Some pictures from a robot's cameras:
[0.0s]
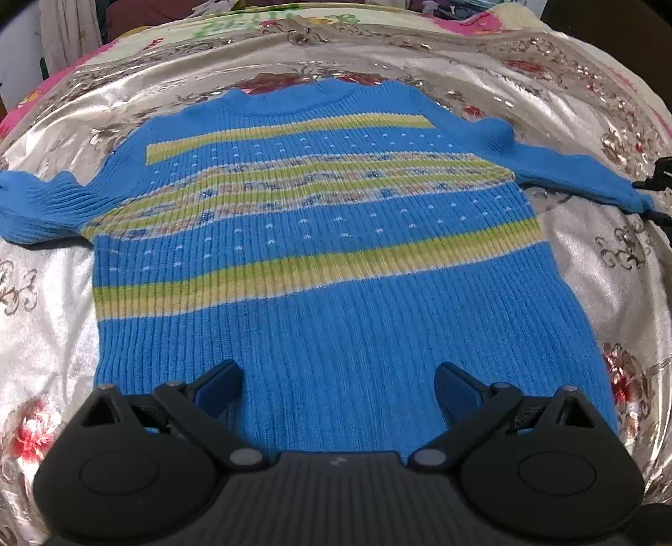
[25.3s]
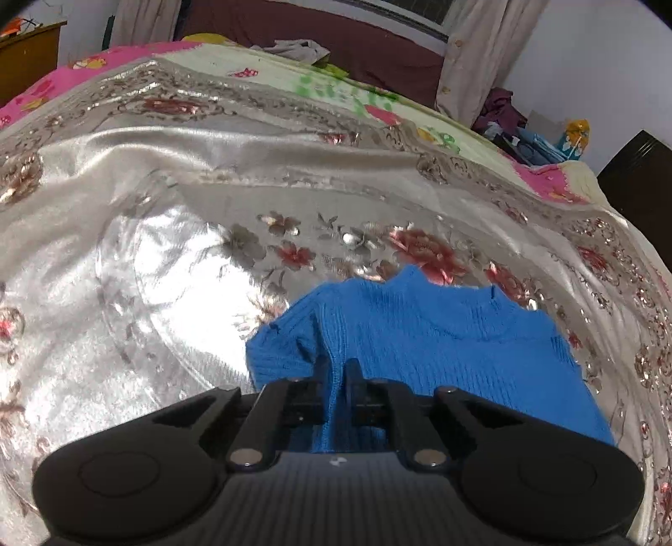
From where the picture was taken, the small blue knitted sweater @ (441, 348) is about 24 centimetres away.
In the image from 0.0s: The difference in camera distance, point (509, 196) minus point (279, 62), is -18 centimetres.
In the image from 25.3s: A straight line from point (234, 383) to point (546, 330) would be 33 centimetres long.
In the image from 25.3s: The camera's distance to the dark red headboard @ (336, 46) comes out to 136 centimetres.
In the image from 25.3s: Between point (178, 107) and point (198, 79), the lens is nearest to point (178, 107).
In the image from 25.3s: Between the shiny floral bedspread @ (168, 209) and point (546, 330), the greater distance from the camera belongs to point (546, 330).
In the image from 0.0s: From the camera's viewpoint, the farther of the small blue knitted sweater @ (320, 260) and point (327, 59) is point (327, 59).
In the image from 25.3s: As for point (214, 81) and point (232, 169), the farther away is point (214, 81).
